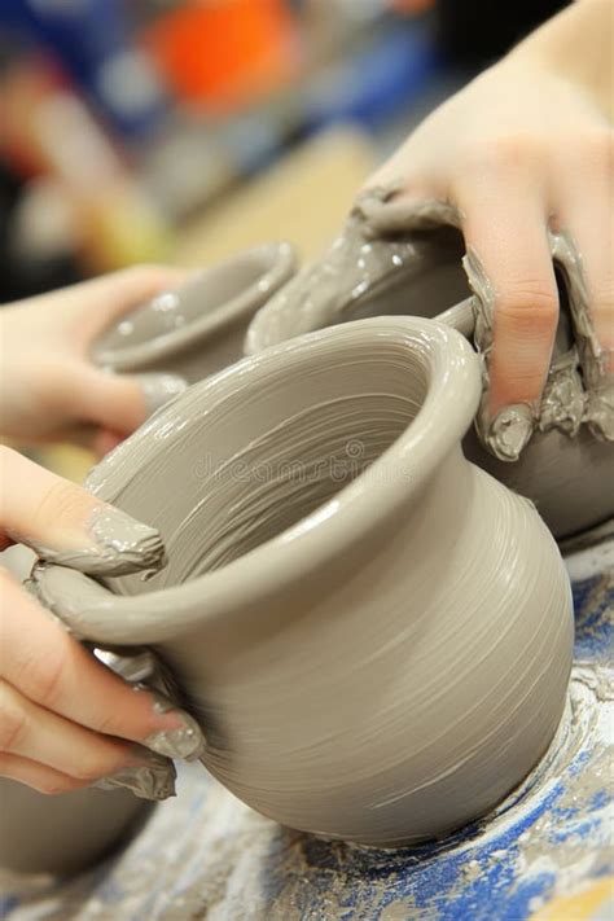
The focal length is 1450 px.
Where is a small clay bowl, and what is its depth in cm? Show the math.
Position in the image: (197, 316)
Edges: (104, 365), (293, 259)
Size in the image = √((293 − 104)² + (365 − 259)²) = 217 px
Real size ≈ 9.1 cm
Distance from the camera = focal length × real size / size in the image = 1450 × 9.1 / 217 = 60.8 cm
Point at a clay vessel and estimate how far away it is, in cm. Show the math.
Position in the image: (340, 586)
Edges: (235, 368), (460, 823)
Size in the image = √((460 − 235)² + (823 − 368)²) = 508 px
Real size ≈ 13.7 cm
Distance from the camera = focal length × real size / size in the image = 1450 × 13.7 / 508 = 39.1 cm
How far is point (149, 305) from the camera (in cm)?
66.8
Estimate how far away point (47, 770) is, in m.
0.403
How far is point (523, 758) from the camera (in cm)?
40.7
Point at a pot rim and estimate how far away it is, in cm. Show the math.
Position in the image: (307, 530)
Edges: (90, 639), (474, 355)
Size in the image = √((474 − 90)² + (639 − 355)²) = 478 px
Real size ≈ 11.9 cm
Distance from the camera = focal length × real size / size in the image = 1450 × 11.9 / 478 = 36.1 cm
